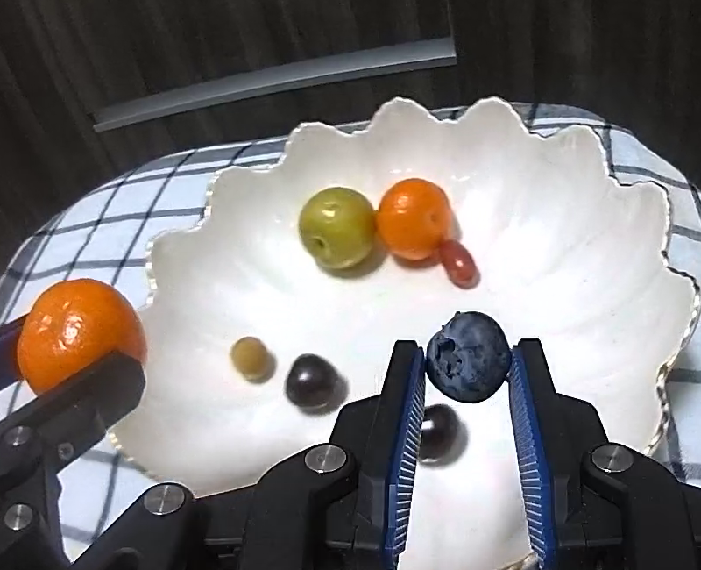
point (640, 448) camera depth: 15.2 centimetres
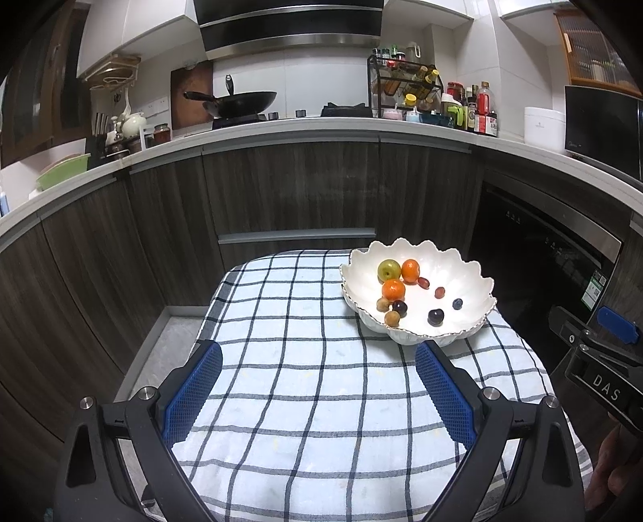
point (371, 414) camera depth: 26.4 centimetres
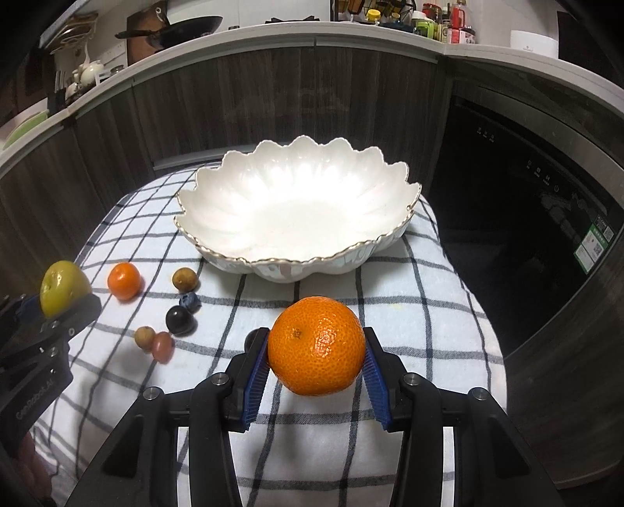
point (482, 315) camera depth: 20.5 centimetres
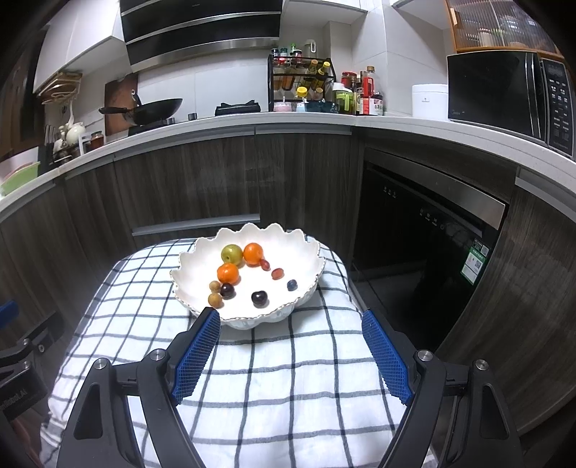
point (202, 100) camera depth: 100.1 centimetres
